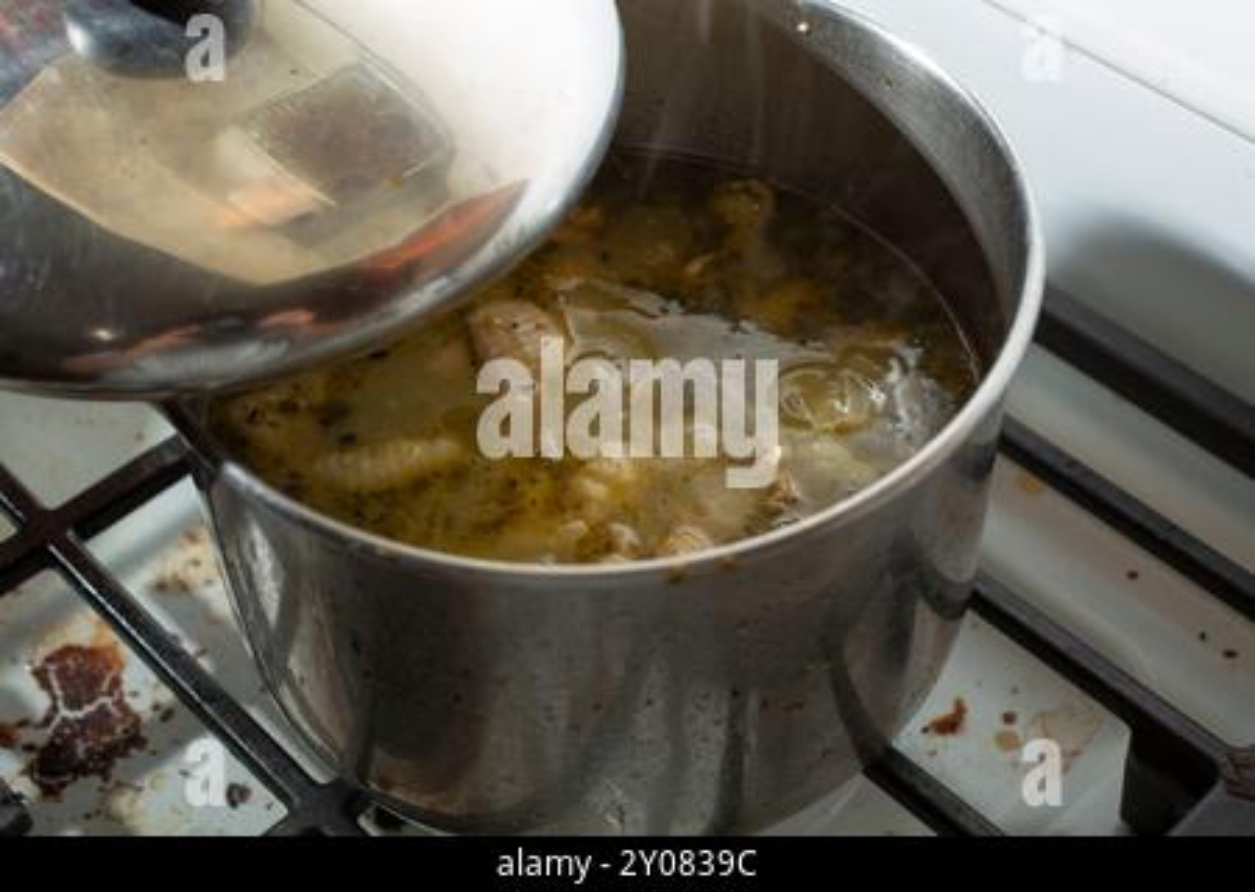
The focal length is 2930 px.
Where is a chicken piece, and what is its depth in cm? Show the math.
Location: (386, 464)
Edge pixels: (310, 475), (464, 452)
Span in pixels = √((464 − 310)² + (475 − 452)²) = 156 px
Physical span ≈ 4.5 cm
Depth = focal length × physical span ÷ span in pixels = 2930 × 4.5 ÷ 156 = 84.5 cm
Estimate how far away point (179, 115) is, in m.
0.789
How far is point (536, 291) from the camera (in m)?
0.919
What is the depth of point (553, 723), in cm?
76.4
